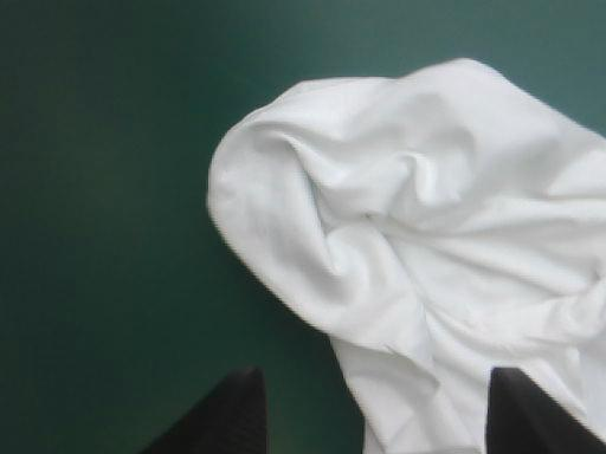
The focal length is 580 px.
Query: Distance from the end of the fingers to the creased white T-shirt at pixel [443, 224], please.
Result: 0.213 m
